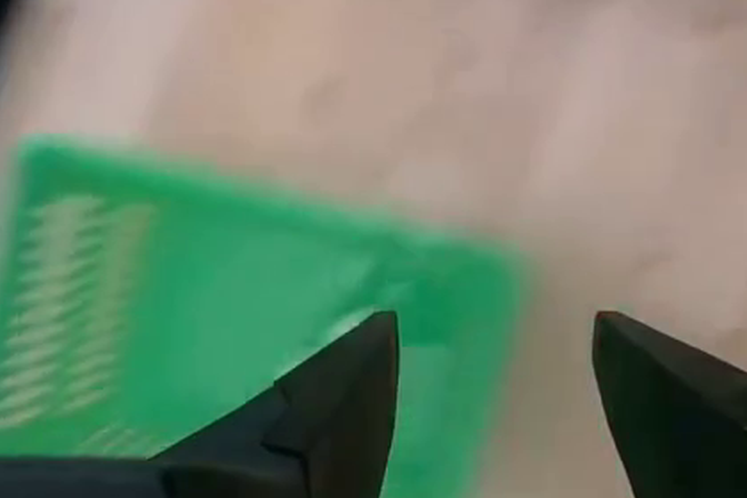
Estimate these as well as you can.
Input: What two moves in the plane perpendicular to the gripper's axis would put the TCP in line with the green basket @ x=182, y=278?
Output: Go 11.3cm left and 3.1cm down.
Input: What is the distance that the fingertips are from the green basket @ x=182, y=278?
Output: My estimate: 15.7cm.
